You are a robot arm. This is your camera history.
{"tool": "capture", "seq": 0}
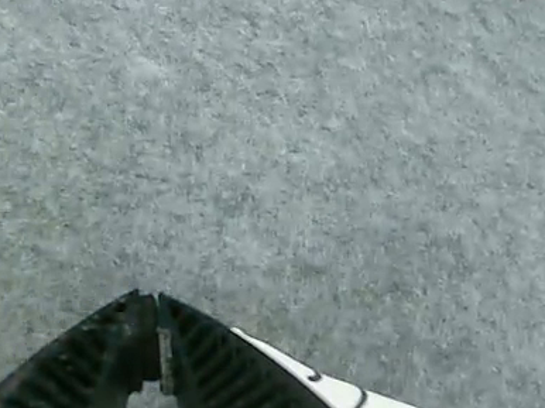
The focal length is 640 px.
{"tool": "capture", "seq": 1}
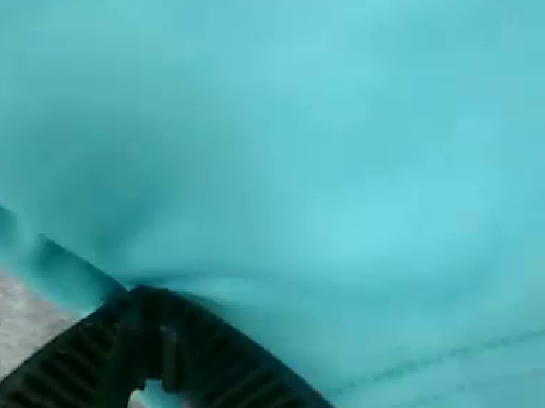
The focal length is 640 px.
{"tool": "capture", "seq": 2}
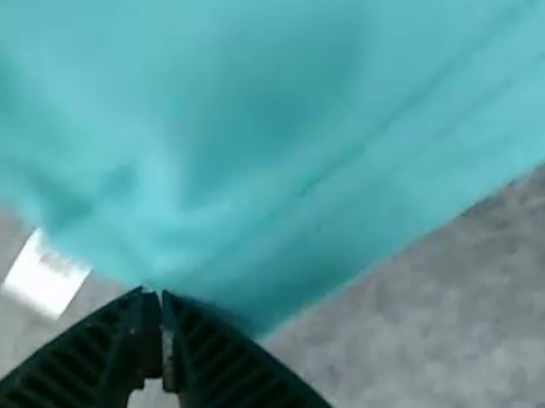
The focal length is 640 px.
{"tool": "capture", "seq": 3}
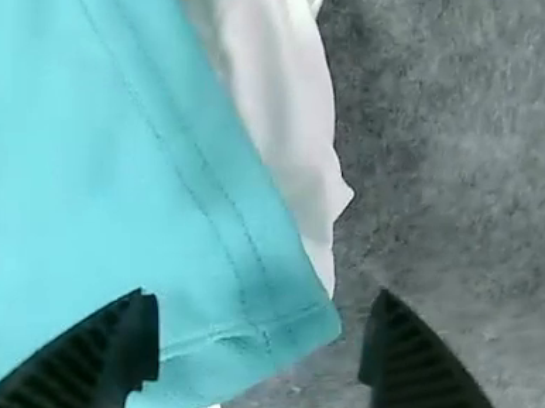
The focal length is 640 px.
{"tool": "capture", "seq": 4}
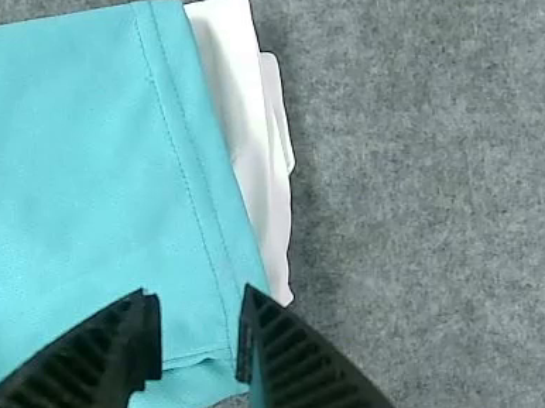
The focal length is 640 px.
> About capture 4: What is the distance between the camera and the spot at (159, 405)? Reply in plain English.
The camera is 0.216 m from the spot at (159, 405).
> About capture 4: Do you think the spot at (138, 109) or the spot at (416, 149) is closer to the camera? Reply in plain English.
The spot at (138, 109).
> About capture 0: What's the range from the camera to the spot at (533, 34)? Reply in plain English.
It's about 0.290 m away.
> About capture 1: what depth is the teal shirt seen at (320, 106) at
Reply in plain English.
Close to 0.117 m.
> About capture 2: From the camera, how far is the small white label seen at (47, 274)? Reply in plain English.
It's about 0.174 m away.
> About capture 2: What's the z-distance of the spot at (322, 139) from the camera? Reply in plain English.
About 0.126 m.
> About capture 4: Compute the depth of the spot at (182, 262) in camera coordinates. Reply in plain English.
0.217 m, roughly.
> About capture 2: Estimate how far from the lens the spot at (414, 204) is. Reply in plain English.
Somewhere near 0.128 m.
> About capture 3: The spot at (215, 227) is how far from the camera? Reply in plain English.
It's 0.141 m away.
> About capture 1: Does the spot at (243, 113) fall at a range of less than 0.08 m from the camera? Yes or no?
No
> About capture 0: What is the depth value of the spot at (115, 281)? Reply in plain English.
Maybe 0.186 m.
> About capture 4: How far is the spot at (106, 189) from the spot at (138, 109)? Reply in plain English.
Roughly 0.030 m in a straight line.
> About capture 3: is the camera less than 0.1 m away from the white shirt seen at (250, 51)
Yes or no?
No
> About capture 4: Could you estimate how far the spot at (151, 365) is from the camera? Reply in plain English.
I'd estimate 0.126 m.
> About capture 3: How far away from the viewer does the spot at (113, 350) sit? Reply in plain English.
It's roughly 0.110 m from the lens.
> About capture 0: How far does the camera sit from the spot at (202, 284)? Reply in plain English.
Somewhere near 0.196 m.
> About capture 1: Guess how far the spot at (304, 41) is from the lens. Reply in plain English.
The depth is 0.112 m.
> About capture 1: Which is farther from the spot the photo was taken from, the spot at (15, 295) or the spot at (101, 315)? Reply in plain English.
The spot at (15, 295) is the more distant one.
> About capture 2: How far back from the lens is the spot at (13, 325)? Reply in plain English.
Its depth is about 0.191 m.
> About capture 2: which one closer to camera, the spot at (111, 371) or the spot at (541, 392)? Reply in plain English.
Looks like the spot at (111, 371).
